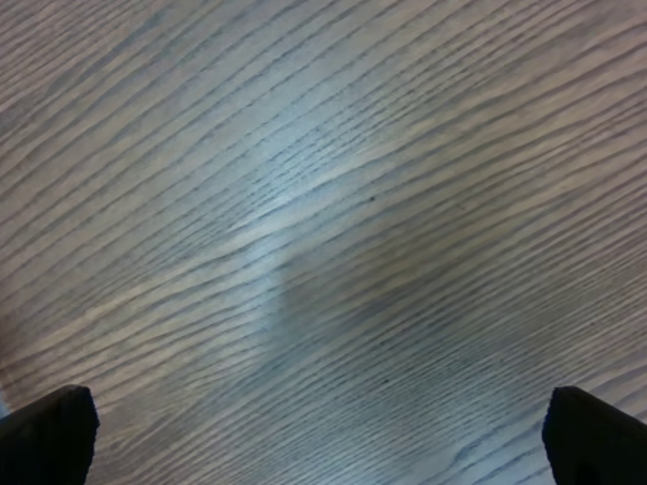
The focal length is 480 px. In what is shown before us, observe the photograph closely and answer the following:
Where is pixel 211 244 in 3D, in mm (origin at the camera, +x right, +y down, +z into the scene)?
(-61, 1, 256)

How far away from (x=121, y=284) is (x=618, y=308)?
0.266 metres

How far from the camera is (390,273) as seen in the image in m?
0.252

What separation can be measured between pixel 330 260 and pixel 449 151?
0.275ft

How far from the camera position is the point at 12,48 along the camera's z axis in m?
0.253

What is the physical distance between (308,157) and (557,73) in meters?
0.133

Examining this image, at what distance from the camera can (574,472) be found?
0.086 m

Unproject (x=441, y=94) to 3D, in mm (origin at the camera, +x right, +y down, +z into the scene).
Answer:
(61, -76, 244)

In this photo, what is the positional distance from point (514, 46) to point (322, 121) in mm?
105

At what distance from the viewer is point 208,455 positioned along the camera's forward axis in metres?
0.265

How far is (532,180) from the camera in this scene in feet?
0.806

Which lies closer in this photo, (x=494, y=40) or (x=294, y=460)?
(x=494, y=40)

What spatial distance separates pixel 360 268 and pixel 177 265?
0.326 feet

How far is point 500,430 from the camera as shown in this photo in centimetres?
25.6

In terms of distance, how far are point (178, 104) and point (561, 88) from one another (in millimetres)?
199

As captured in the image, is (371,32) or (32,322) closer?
(371,32)

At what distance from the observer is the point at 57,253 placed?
0.261 meters

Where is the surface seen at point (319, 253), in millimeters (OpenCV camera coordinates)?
(-2, 6, 253)

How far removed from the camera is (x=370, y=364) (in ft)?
0.841

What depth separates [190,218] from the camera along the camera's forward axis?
0.255m
